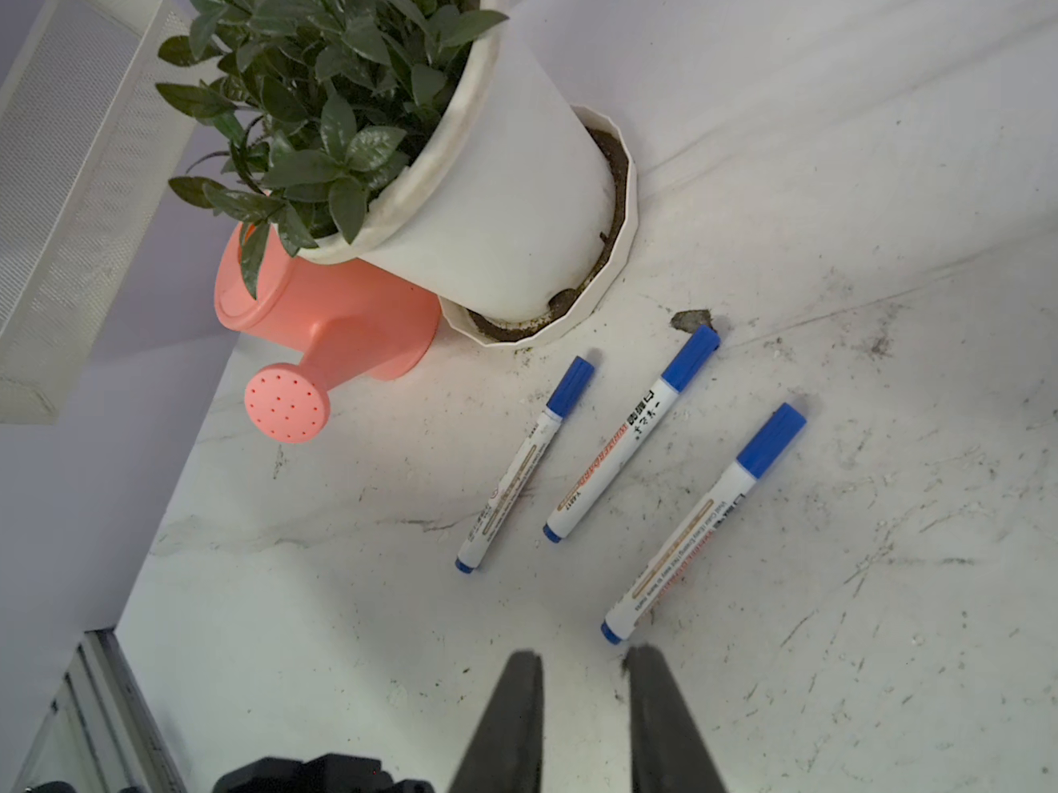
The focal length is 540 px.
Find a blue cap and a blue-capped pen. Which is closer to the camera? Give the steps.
Blue cap: pixel (785, 426), depth ≈ 24.4 cm
Blue-capped pen: pixel (567, 395), depth ≈ 31.6 cm
Depths: 24.4 < 31.6
Closer to the camera: blue cap
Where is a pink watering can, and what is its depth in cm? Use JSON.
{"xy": [353, 315], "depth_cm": 34.3}
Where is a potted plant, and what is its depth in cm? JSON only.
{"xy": [422, 202], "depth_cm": 22.7}
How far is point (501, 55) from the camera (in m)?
0.236
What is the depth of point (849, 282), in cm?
25.7
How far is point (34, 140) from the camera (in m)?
0.450
